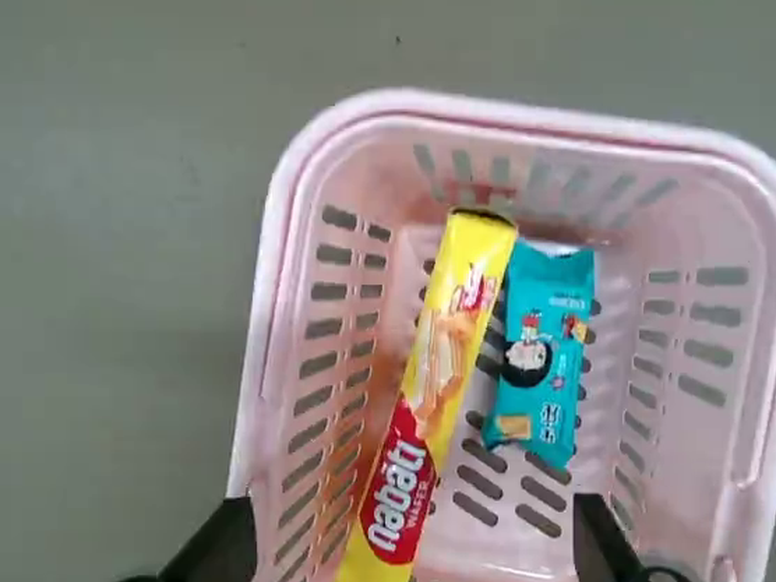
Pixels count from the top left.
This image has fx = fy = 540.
Which of the gripper's sides, right or left, faces away from the teal packet at (550, 289) from the wrist camera's view?
Left.
To reach the pink basket at (702, 226) from the image centre, should the gripper move towards or away from the image's right edge?
Towards.
